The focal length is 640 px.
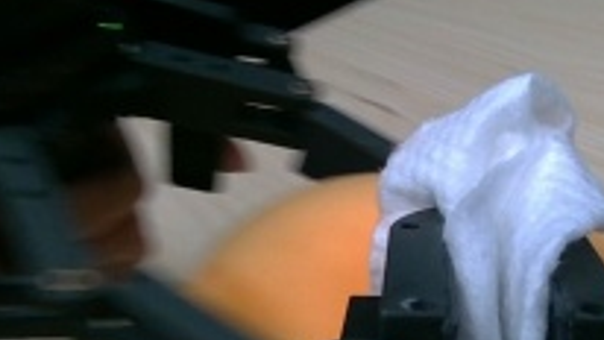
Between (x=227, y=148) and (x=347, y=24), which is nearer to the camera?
(x=227, y=148)

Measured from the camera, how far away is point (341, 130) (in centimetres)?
17.6

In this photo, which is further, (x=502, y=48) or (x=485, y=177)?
(x=502, y=48)

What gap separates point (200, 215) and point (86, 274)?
0.240 meters

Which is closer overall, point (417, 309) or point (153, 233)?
point (417, 309)

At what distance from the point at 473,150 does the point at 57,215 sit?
92 mm

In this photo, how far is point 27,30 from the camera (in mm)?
178

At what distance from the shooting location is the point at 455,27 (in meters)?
0.489

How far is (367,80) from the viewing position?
45.5 centimetres

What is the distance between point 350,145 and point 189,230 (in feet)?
0.680

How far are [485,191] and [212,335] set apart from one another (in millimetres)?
49

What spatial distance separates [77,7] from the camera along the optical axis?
0.611 ft

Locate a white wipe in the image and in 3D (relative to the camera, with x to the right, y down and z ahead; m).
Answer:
(511, 200), at (0.029, 0.004, 0.084)

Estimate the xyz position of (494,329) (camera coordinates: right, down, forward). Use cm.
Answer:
(2.5, 2.1, 7.9)

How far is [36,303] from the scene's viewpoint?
0.436 feet

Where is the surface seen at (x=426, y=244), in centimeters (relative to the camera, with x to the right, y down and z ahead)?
(1.7, 1.0, 8.7)

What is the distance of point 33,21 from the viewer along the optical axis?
17.7 cm

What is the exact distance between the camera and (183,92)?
0.592 feet
